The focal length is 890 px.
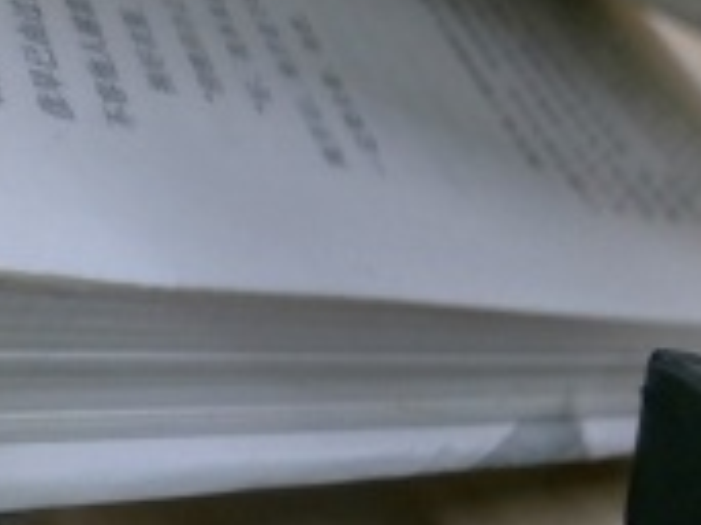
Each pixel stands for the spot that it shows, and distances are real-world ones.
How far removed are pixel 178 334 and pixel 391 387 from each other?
0.026 meters

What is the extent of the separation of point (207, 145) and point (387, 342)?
0.029 m

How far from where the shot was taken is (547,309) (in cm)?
9.5

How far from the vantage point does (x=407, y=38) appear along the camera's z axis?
4.96 inches

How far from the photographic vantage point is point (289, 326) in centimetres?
7.7

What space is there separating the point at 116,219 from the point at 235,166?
2.8 centimetres

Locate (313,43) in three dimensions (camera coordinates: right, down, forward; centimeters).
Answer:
(-0.5, -2.5, 10.5)

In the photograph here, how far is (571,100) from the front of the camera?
0.495 feet

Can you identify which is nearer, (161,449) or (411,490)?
(161,449)

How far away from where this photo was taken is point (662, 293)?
111mm

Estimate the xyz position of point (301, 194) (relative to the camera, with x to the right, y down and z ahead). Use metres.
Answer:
(-0.006, -0.007, 0.096)

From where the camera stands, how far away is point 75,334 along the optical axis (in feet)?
0.215

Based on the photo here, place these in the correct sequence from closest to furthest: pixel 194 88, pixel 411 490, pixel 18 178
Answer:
pixel 18 178 → pixel 194 88 → pixel 411 490

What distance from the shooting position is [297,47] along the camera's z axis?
10.3 centimetres

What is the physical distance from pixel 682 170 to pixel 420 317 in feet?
0.291

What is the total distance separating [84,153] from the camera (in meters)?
0.071

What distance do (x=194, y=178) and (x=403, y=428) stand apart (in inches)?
1.31

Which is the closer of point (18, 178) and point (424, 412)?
point (18, 178)

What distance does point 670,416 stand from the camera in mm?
90

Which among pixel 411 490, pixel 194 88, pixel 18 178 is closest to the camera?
pixel 18 178

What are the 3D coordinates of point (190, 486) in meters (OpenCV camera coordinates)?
(-0.014, 0.020, 0.076)
